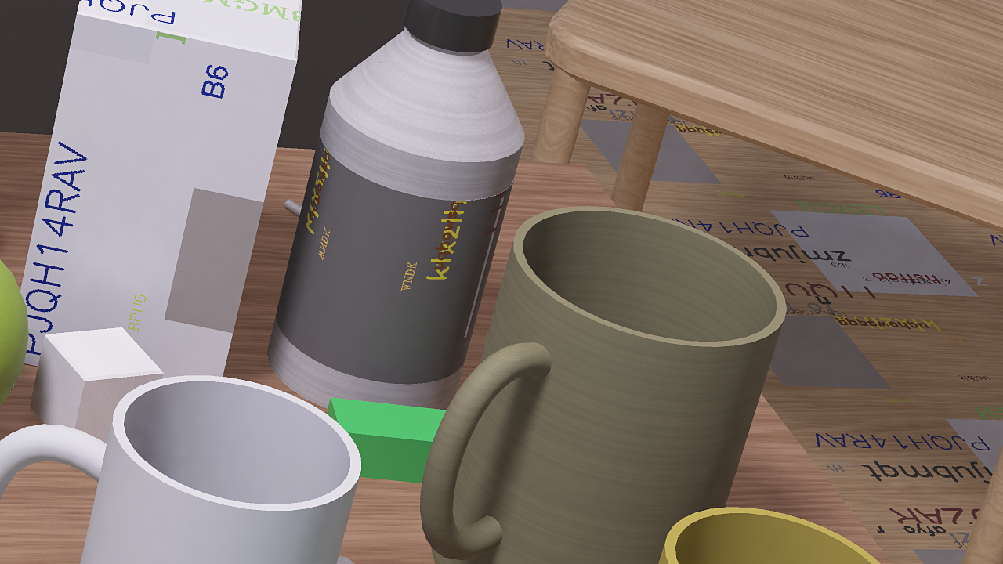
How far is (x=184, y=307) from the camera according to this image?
3.746 ft

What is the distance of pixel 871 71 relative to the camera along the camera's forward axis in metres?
2.50

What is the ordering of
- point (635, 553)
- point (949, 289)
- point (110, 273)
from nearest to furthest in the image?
point (635, 553) → point (110, 273) → point (949, 289)

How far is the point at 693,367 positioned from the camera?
1038mm

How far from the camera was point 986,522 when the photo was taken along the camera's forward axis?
246.6 cm

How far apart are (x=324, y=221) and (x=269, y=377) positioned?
0.207 feet

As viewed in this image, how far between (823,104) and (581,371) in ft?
4.62

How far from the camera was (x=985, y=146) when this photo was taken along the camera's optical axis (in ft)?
7.96

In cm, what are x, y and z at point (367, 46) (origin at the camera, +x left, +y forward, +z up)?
(6.1, 160.2, 10.8)

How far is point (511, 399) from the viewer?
105.9 cm

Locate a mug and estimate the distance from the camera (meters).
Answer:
[601,394], 1.041 meters

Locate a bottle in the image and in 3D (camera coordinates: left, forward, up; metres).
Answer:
(400, 216), at (0.033, 1.140, 0.021)

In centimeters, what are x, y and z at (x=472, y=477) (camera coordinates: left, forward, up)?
(0.9, 107.9, -6.0)

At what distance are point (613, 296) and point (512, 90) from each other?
2.38 metres

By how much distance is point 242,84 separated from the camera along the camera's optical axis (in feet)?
3.63

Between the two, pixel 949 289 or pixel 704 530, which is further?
pixel 949 289

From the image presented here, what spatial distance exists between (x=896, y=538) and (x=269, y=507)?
6.568ft

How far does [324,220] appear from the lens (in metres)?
1.15

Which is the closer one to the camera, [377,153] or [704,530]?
[704,530]
